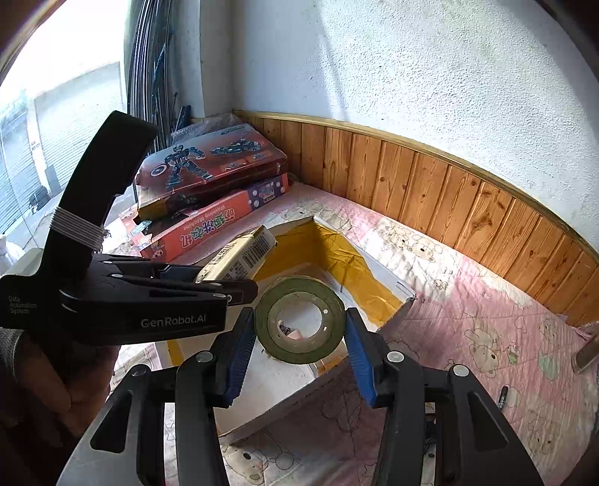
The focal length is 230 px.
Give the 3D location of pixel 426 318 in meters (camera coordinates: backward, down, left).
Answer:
(-0.374, 0.123, -0.240)

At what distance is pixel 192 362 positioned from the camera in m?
0.070

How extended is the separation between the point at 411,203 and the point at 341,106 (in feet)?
1.091

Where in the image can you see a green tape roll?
(299, 321)

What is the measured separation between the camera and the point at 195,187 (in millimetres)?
540

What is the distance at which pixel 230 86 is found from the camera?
72.5 cm

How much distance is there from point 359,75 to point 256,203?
0.462 meters

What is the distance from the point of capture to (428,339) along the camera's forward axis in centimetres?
34.2

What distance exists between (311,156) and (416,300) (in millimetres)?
534

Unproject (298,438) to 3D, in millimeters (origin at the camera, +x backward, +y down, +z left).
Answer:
(-234, 247, 1)

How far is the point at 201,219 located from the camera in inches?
20.14

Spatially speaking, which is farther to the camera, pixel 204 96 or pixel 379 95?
pixel 204 96

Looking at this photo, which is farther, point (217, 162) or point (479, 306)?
point (217, 162)

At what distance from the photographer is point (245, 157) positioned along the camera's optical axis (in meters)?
0.633

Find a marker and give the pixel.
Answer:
(502, 398)

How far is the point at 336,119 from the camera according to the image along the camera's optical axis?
22.66 inches

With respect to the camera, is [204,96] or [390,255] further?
[204,96]

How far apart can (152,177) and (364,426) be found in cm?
78.4

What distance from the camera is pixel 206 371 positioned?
2.65 inches

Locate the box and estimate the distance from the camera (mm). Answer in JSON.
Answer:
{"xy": [389, 278], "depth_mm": 302}
